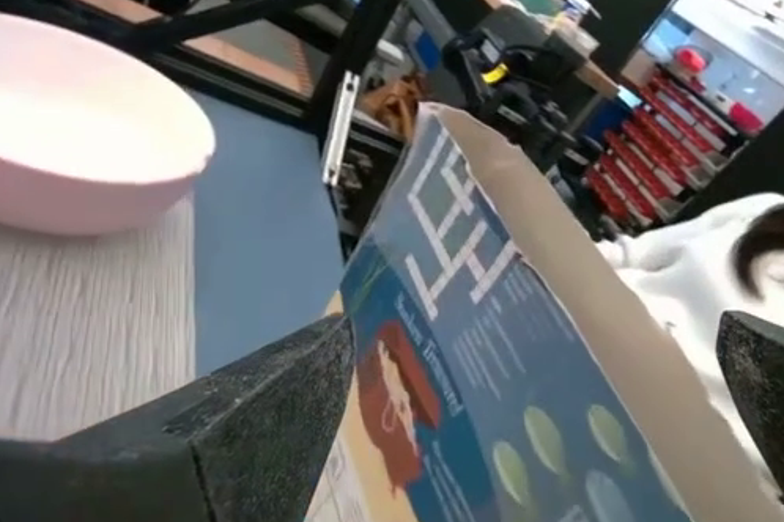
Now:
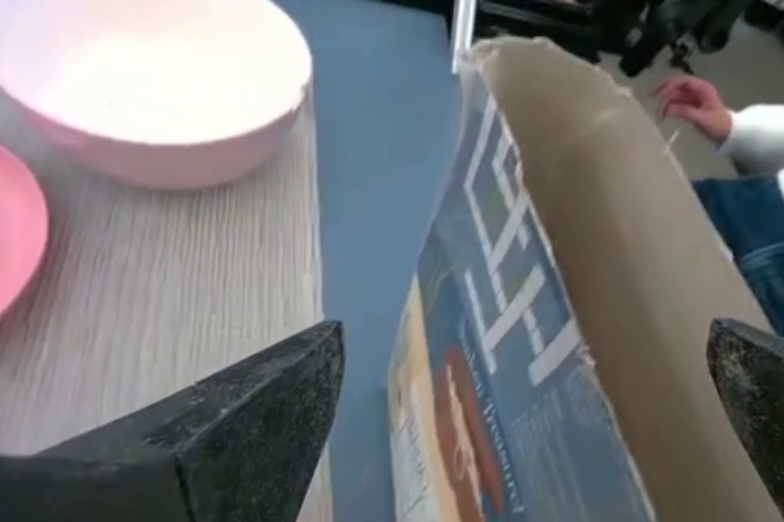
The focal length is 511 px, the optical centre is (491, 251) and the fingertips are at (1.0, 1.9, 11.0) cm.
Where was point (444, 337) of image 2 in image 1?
[378, 319]
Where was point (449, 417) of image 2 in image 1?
[379, 384]
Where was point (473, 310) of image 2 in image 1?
[414, 282]
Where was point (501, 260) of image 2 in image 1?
[445, 233]
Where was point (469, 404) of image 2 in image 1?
[406, 360]
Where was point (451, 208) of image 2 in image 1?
[391, 217]
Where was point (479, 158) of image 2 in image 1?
[428, 170]
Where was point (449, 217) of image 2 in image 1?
[389, 225]
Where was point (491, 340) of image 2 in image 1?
[434, 294]
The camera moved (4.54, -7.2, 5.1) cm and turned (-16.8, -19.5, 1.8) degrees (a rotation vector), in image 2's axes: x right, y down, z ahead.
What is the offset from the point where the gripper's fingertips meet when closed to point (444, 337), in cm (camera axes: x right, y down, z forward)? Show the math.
In image 1: (378, 319)
Lens distortion: small
Corrected for the turn = (378, 319) rotated by (16.8, 19.5, -1.8) degrees = (555, 167)
Shift in y = 167 - 337 = -170 px
Pixels from centre = 167 - 251 = -84 px
Depth = (focal length * move down - pixels from centre * move ahead) / shift = (511 * (-7.2) - (-84) * 5.1) / (-170) = (-3679.2 - (-428.4)) / (-170) = -3250.8 / (-170) = 19.1 cm
Right of the camera = (x - centre x) * depth / focal length = (444 - 491) * 19.1 / 511 = -1.8 cm
Down from the camera = (y - centre y) * depth / focal length = (337 - 251) * 19.1 / 511 = 3.2 cm
From the fingertips = (right, down, depth) - fingertips = (-1.8, 3.2, 19.1) - (1.0, 1.9, 11.0) = (-2.8, 1.3, 8.1) cm
If I closed now, would that point be between the fingertips? no
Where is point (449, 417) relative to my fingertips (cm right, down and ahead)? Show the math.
In image 1: (379, 384)
Lens distortion: small
Corrected for the turn = (379, 384) rotated by (16.8, 19.5, -1.8) degrees = (559, 230)
Shift in y = 230 - 417 = -187 px
Pixels from centre = 230 - 251 = -21 px
Depth = (focal length * move down - pixels from centre * move ahead) / shift = (511 * (-7.2) - (-21) * 5.1) / (-187) = (-3679.2 - (-107.1)) / (-187) = -3572.1 / (-187) = 19.1 cm
Right of the camera = (x - centre x) * depth / focal length = (449 - 491) * 19.1 / 511 = -1.6 cm
Down from the camera = (y - centre y) * depth / focal length = (417 - 251) * 19.1 / 511 = 6.2 cm
From the fingertips = (right, down, depth) - fingertips = (-1.6, 6.2, 19.1) - (1.0, 1.9, 11.0) = (-2.6, 4.3, 8.1) cm
If I closed now, would that point be between the fingertips? no
